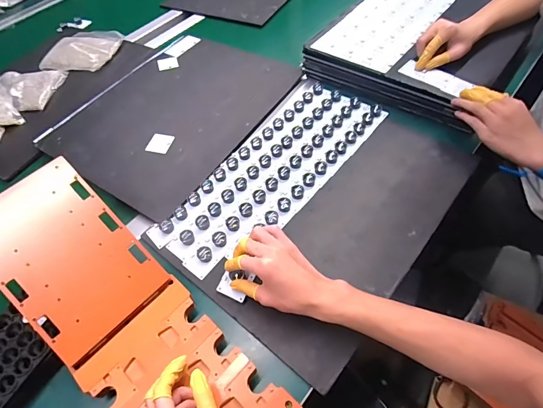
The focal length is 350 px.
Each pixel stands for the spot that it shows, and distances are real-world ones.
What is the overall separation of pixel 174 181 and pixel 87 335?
0.29 m

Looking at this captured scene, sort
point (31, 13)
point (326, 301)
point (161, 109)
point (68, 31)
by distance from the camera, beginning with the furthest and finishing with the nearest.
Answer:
point (31, 13) → point (68, 31) → point (161, 109) → point (326, 301)

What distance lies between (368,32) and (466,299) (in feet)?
2.40

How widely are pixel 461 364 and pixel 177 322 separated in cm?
34.3

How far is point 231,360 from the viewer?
0.43 m

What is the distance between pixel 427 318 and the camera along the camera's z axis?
1.382 ft

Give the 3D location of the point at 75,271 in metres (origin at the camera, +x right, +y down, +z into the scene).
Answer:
(-0.259, 0.089, 0.447)

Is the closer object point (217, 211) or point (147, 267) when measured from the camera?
point (147, 267)

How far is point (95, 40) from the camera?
0.89 meters

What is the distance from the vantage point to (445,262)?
991 mm

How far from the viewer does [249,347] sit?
47.4 centimetres

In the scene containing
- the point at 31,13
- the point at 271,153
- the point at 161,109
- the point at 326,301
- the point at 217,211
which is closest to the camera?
the point at 326,301

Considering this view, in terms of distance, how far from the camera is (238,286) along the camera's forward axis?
1.577ft

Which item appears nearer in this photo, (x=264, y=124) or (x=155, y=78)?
(x=264, y=124)

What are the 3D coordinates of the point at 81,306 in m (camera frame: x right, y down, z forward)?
(-0.245, 0.132, 0.437)

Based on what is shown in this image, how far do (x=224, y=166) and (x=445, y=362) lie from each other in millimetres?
442

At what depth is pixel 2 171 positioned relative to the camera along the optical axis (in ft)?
2.17

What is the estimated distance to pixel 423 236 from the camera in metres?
0.55

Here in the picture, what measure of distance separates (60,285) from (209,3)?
2.963 feet

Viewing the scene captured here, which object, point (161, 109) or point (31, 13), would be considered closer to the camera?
point (161, 109)

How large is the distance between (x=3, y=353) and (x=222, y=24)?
0.91m

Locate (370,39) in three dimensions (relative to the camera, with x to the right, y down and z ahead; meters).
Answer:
(0.210, -0.350, 0.759)

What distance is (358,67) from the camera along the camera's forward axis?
2.338 feet
